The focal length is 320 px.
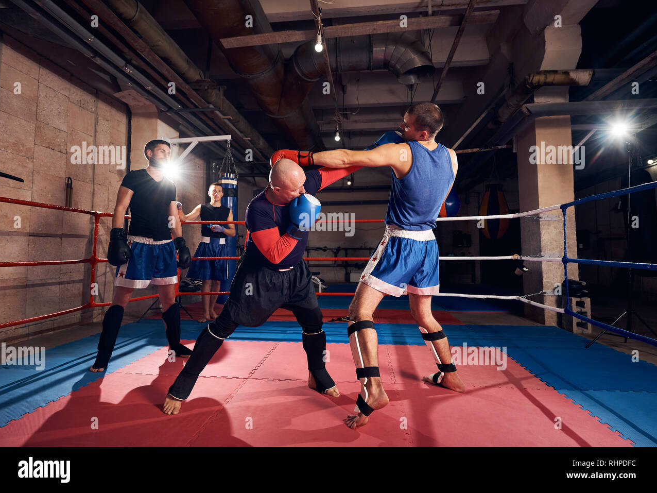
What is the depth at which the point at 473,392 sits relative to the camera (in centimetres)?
202

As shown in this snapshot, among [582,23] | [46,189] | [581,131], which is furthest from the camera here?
[581,131]

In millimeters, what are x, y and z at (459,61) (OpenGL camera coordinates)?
(2153, 3045, -5214)

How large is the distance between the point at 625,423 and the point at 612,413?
10cm

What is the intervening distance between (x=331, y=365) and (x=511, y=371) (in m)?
1.38

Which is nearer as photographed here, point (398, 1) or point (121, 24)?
point (121, 24)

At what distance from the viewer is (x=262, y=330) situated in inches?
149

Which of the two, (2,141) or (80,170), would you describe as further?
(80,170)

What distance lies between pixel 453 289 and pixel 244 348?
7783 millimetres

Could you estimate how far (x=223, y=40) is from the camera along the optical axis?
3516mm

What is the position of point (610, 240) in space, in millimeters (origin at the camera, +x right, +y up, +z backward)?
(7553, 150, -8506)

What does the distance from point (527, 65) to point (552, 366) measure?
163 inches

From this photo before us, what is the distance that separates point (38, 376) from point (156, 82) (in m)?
3.69

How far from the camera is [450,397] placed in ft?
6.37

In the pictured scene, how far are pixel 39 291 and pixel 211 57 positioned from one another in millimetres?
4316

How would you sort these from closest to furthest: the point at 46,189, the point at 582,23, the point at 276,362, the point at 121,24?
1. the point at 276,362
2. the point at 121,24
3. the point at 46,189
4. the point at 582,23

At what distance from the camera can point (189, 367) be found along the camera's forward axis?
5.68 ft

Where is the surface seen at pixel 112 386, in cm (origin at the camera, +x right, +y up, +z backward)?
(-144, -93, -210)

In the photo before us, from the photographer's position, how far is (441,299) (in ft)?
23.2

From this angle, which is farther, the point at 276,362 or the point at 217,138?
the point at 217,138

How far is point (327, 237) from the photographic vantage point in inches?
479

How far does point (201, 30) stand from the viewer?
5.12 m

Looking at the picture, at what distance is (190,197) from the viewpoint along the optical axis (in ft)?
22.0
